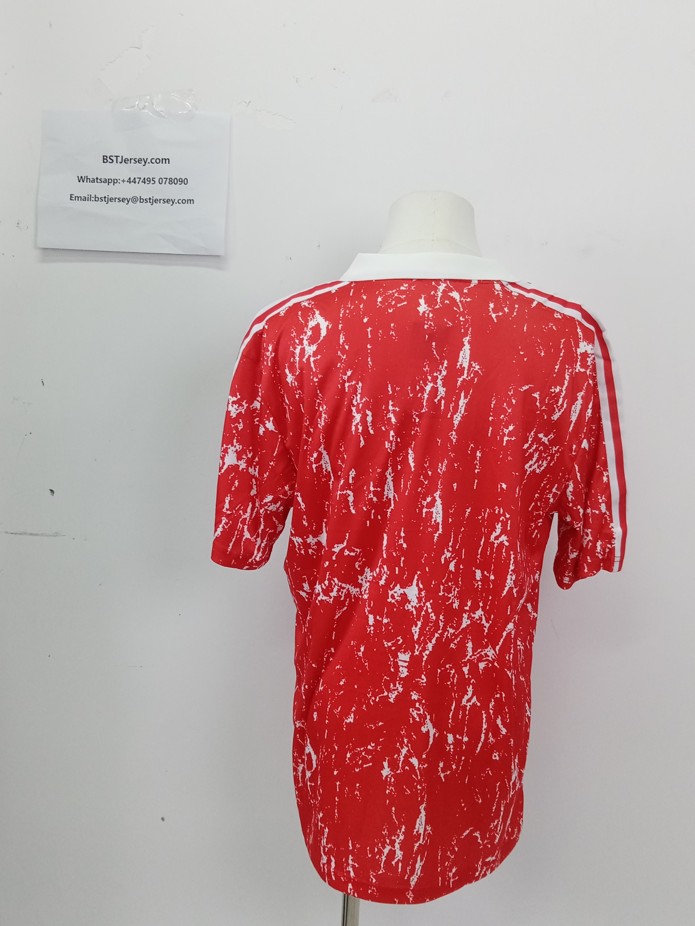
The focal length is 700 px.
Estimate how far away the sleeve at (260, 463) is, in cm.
87.0
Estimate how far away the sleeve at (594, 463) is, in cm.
84.5
